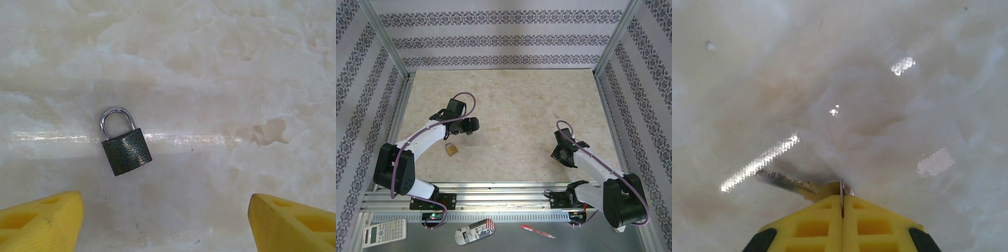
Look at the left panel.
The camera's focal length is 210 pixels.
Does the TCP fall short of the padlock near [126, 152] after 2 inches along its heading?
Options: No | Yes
Yes
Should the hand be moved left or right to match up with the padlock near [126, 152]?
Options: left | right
left
